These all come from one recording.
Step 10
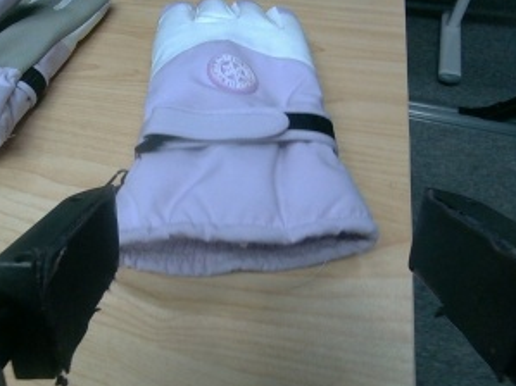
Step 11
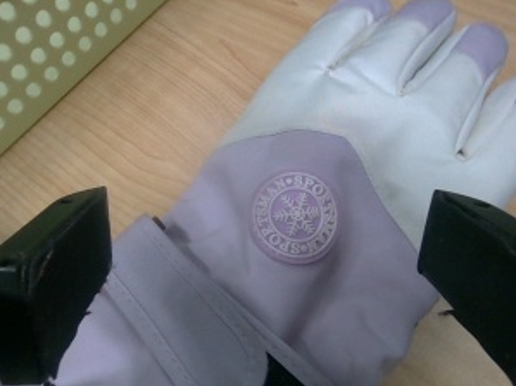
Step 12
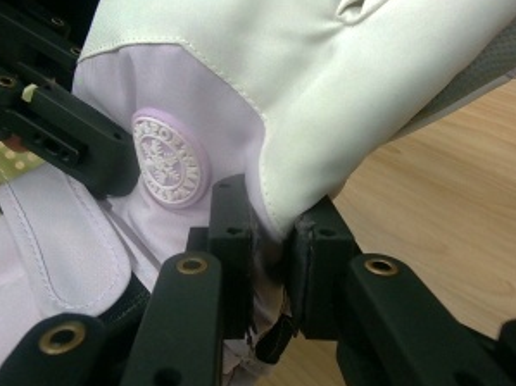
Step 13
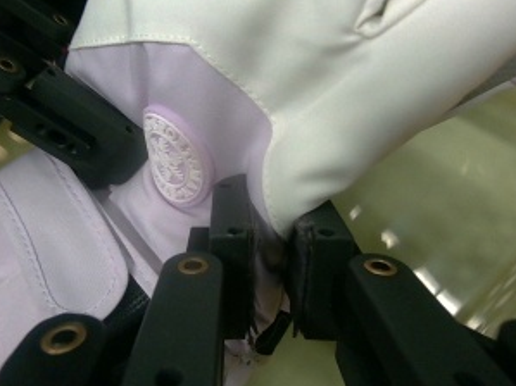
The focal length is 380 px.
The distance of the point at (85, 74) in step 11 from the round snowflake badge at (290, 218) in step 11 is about two hundred two millimetres.
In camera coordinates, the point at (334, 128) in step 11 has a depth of one hundred thirty-six millimetres.
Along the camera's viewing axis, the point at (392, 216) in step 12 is two hundred eighty-three millimetres out.
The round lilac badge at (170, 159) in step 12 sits one hundred one millimetres from the camera.
